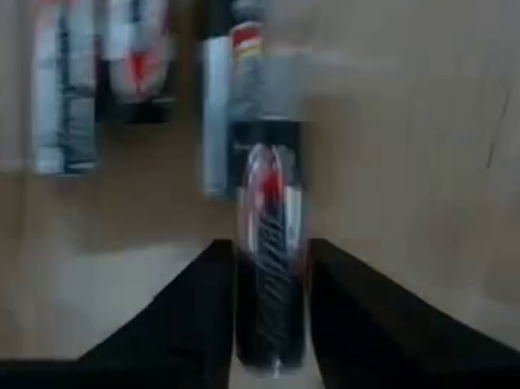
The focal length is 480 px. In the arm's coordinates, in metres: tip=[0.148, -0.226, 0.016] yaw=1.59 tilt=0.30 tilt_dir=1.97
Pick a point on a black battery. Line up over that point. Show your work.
Black battery: pixel (268, 262)
Going straight down, the gripper lands at: (265, 260)
Offset right in the picture ≈ -0.006 m
Offset up in the picture ≈ 0.007 m
Picture right, in the arm's axes = (cos(yaw), sin(yaw)) = (cos(1.59), sin(1.59)) = (-0.019, 1.000)
Picture up, in the arm's axes = (-sin(yaw), cos(yaw)) = (-1.000, -0.019)
Move = offset right × picture right + offset up × picture up = -0.006 × (-0.019, 1.000) + 0.007 × (-1.000, -0.019) = (-0.007, -0.006) m
Goal = tip + move = (0.148, -0.226) + (-0.007, -0.006) = (0.141, -0.232) m
Length of the move = √((-0.007)² + (-0.006)²) = 0.009 m
Lined up before the move (within 0.02 m)? 0.009 < 0.02, so yes
